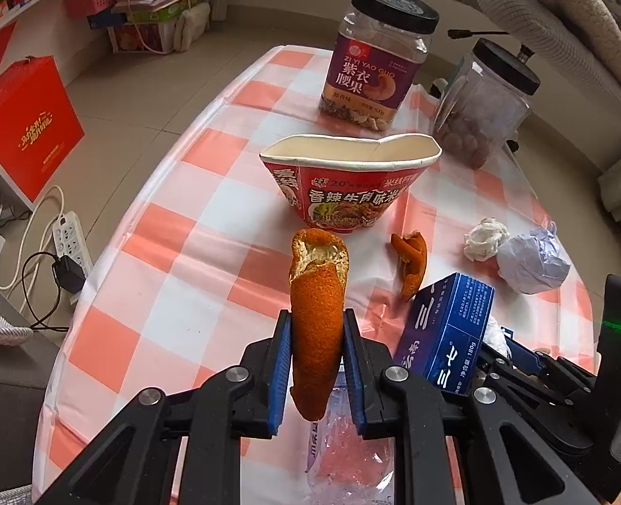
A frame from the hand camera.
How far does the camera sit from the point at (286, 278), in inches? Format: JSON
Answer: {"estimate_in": 9.5}
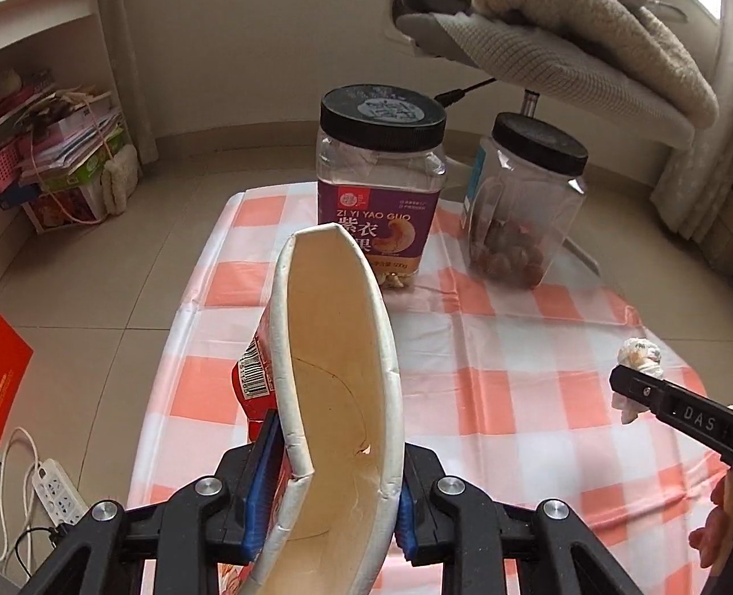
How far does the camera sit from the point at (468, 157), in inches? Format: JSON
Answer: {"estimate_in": 45.2}
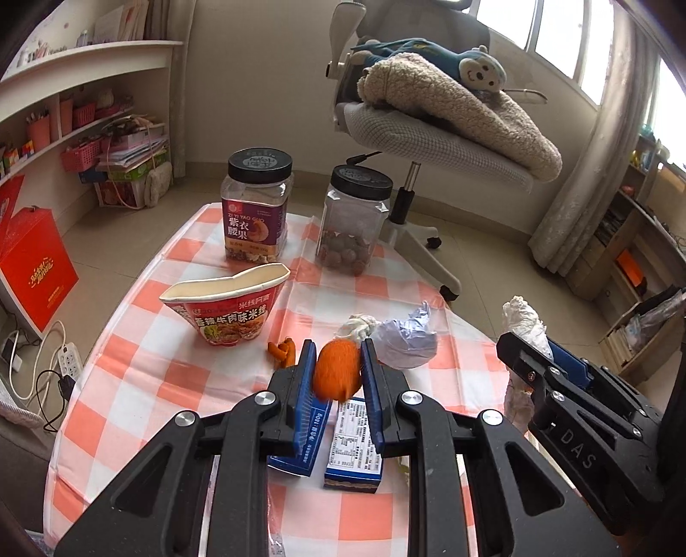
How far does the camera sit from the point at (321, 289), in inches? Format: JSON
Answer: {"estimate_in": 16.0}
